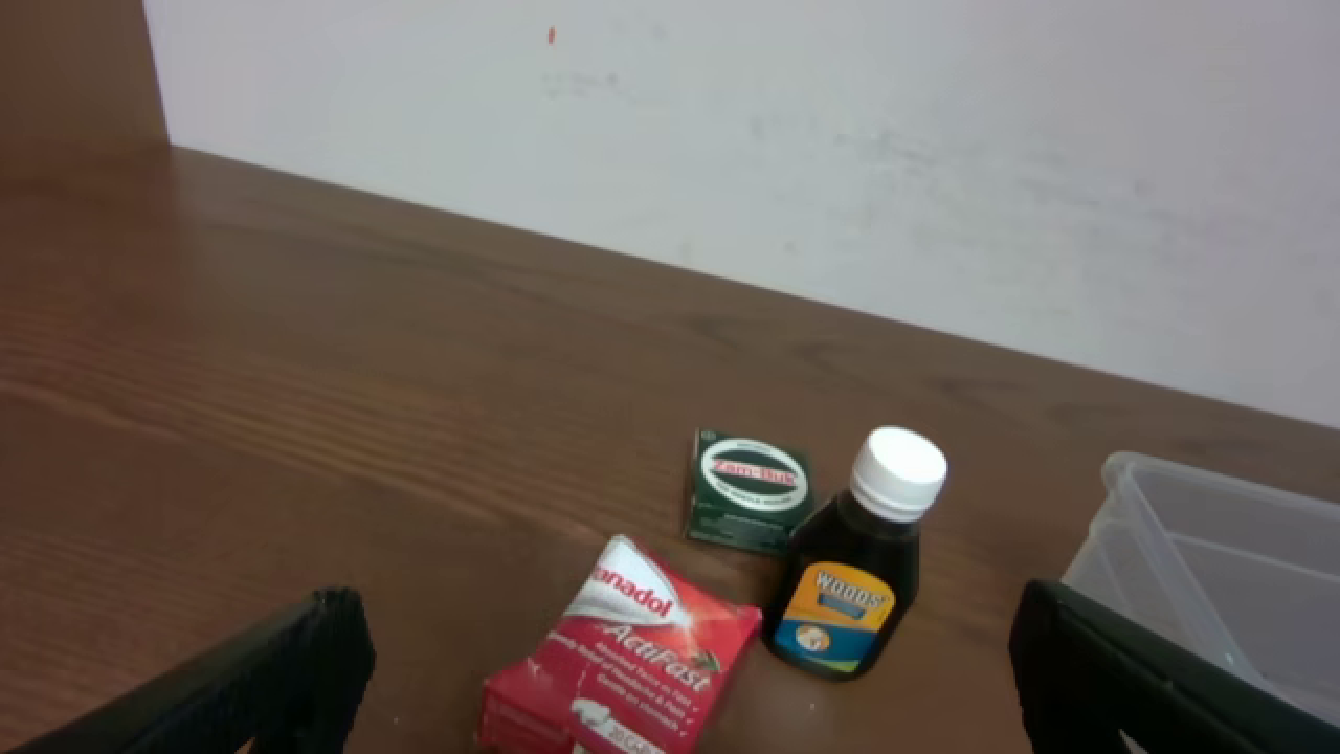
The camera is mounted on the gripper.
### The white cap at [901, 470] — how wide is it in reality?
~1 inch

